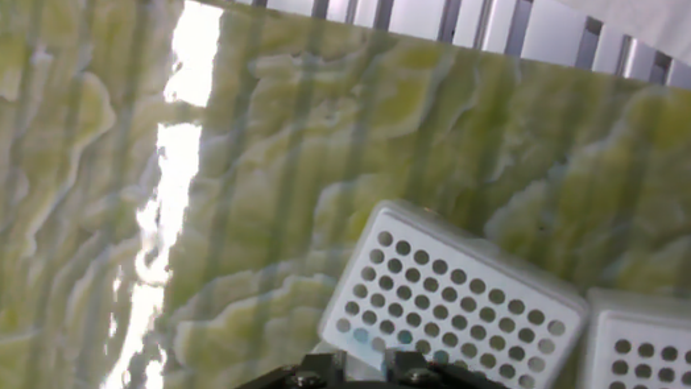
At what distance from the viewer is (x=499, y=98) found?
0.343m

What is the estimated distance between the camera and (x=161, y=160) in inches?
15.79

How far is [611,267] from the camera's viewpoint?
1.096ft

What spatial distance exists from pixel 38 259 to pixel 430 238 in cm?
28.8

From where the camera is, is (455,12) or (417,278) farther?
(455,12)

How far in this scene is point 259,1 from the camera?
377mm

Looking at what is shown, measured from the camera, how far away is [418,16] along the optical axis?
0.352 meters

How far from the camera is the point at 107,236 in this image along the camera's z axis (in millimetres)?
415

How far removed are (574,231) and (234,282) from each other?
216 millimetres

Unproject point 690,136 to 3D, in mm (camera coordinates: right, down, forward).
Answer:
(188, -32, 318)

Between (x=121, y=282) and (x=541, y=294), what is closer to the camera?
(x=541, y=294)

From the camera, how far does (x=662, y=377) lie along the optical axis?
27.9 centimetres

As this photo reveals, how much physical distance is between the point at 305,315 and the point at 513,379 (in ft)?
0.466

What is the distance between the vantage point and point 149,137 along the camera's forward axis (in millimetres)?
402

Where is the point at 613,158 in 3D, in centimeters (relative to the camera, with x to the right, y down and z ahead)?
(15.1, -2.0, 32.9)

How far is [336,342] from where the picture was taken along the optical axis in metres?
0.318

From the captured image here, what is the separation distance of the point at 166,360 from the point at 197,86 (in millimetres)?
185

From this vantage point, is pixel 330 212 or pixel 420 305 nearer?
pixel 420 305

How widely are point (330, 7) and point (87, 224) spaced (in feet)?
0.726

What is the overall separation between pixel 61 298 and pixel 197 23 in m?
0.213

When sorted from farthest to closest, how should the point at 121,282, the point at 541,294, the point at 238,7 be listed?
the point at 121,282 > the point at 238,7 > the point at 541,294

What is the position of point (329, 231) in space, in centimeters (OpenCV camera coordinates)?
(-1.0, 2.3, 37.5)

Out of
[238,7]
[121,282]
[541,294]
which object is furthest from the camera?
[121,282]
